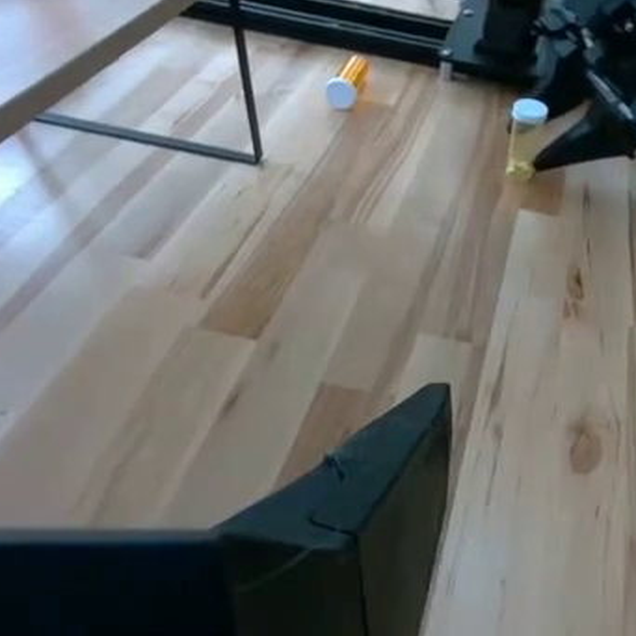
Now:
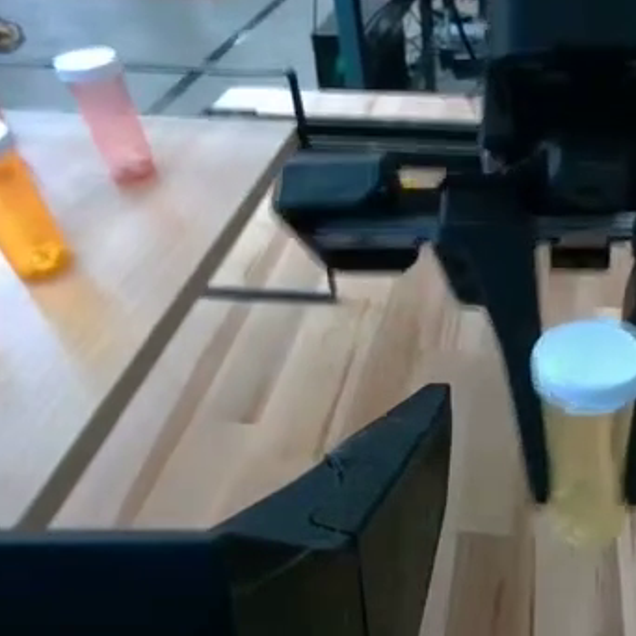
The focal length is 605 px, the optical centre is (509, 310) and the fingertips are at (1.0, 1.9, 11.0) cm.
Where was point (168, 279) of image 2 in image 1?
[38, 66]
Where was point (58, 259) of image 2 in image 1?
out of view
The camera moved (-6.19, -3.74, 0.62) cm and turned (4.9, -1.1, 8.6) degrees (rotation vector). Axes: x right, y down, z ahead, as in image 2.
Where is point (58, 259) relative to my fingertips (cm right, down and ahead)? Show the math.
In image 1: out of view, so can't triangulate
Estimated depth ≈ 26.4 cm
Right of the camera ≈ -20.0 cm
Down from the camera ≈ -2.2 cm
From the fingertips = (right, down, depth) - fingertips = (-20.0, -2.2, 26.4) - (1.0, 1.9, 11.0) = (-21.0, -4.1, 15.4) cm
Between the fingers? no
